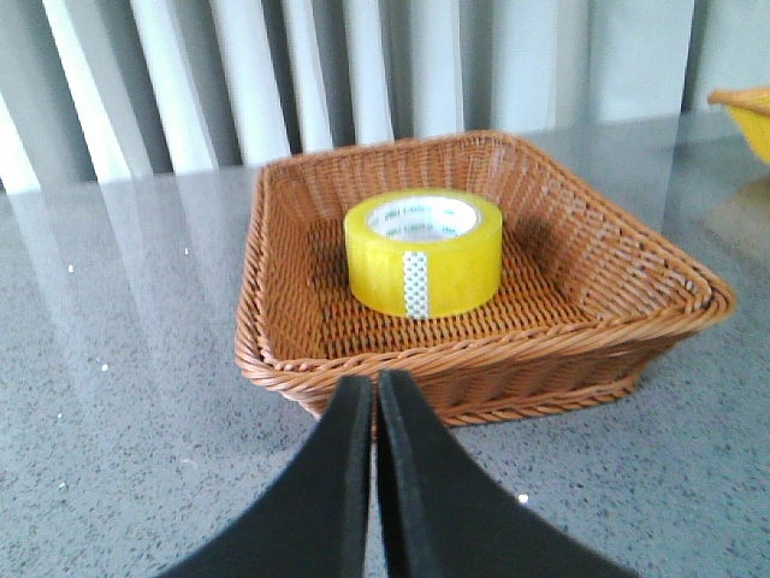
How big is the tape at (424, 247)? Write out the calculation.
Actual size ≈ 10.3 cm
Edges: (347, 254), (501, 254)
Size in the image = 501 − 347 = 154 px
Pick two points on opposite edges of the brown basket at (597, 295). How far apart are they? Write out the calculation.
Actual size ≈ 23.9 cm
Edges: (240, 304), (685, 254)
Size in the image = √((685 − 240)² + (304 − 254)²) = 448 px
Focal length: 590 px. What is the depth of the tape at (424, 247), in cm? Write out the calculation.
Depth = focal length × actual size ÷ size in the image = 590 × 10.3 ÷ 154 = 39.5 cm
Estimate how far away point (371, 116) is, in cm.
73.1
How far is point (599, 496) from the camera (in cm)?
26.5
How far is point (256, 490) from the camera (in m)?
0.283
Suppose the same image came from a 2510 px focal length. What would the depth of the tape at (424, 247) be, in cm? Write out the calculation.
Depth = focal length × actual size ÷ size in the image = 2510 × 10.3 ÷ 154 = 167.9 cm
